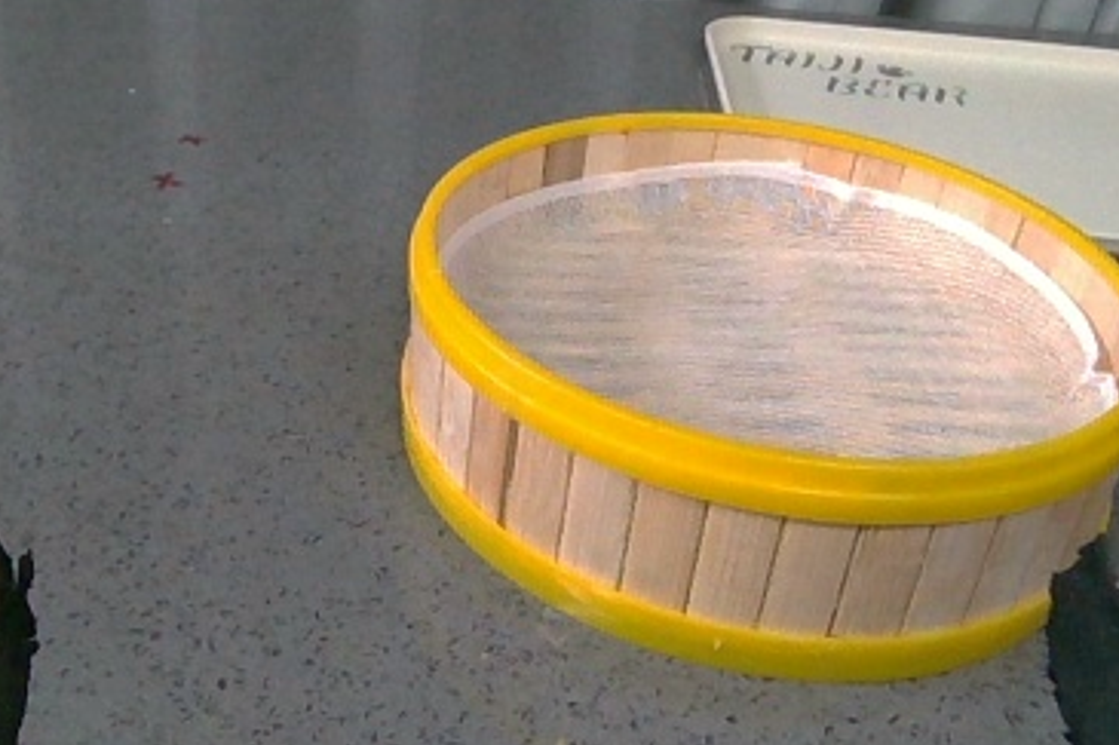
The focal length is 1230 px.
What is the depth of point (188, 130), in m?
0.591
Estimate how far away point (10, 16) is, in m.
0.723
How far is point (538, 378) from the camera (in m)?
0.304
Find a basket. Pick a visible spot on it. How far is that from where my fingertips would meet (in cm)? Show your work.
Where the fingertips would meet: at (525, 611), depth ≈ 10.2 cm
Basket: at (709, 547), depth ≈ 29.6 cm
Forward = object depth - fingertip depth = 29.6 - 10.2 = 19.4 cm
Right of the fingertips ≈ 6.1 cm
Down from the fingertips ≈ 2.5 cm
Straight-line distance = sqrt(forward^2 + right^2 + down^2) = sqrt(19.4^2 + 6.1^2 + 2.5^2) = 20.5 cm
